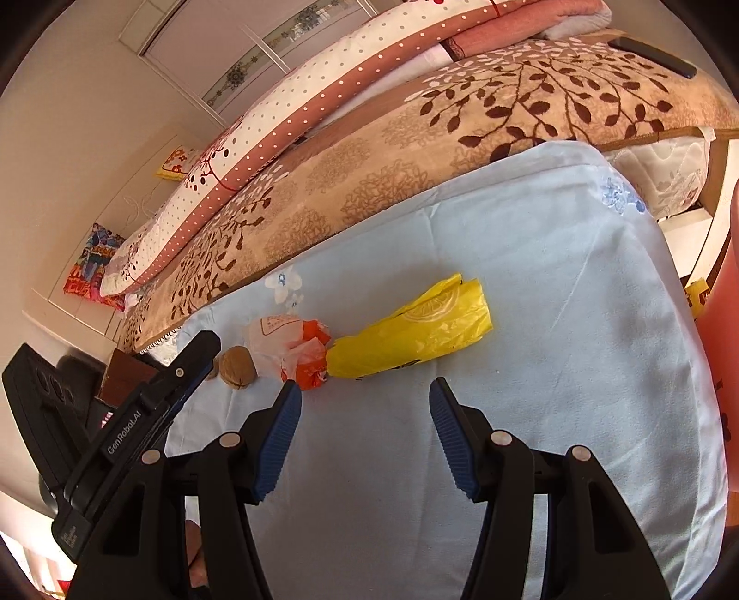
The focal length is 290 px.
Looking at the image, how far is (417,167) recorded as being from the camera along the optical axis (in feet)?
0.823

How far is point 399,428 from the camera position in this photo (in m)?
0.148

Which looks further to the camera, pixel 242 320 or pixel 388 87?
pixel 388 87

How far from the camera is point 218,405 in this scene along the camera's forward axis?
0.253m

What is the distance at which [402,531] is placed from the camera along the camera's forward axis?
0.116m

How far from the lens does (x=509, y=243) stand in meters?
0.153

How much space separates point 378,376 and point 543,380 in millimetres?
96

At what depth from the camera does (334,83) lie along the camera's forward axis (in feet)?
1.110

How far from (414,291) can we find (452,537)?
0.488ft

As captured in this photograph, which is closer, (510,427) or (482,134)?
(510,427)

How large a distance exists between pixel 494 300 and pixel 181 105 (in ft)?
9.586

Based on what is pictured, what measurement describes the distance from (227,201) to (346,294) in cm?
50.9

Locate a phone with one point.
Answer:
[651, 56]

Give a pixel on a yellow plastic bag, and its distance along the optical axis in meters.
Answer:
(411, 337), 0.144 meters

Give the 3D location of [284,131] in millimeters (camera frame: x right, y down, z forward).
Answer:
(-146, -322, 413)

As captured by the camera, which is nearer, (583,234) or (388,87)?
(583,234)

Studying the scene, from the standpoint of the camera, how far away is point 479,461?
0.068 meters

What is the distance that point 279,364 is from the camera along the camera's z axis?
17.9cm

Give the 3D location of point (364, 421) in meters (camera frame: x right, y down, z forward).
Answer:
(-0.002, 0.064, 0.162)
